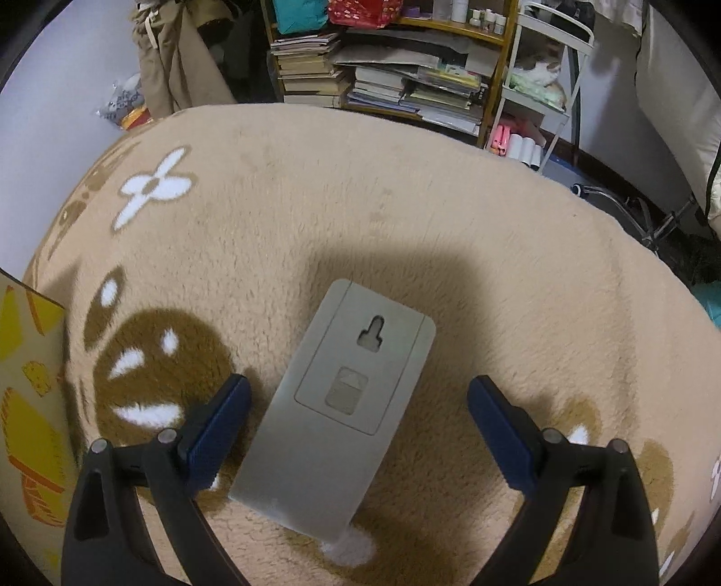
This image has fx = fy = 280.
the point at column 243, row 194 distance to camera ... 15.9 cm
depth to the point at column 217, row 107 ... 24.1 cm
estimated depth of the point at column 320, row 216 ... 15.1 cm
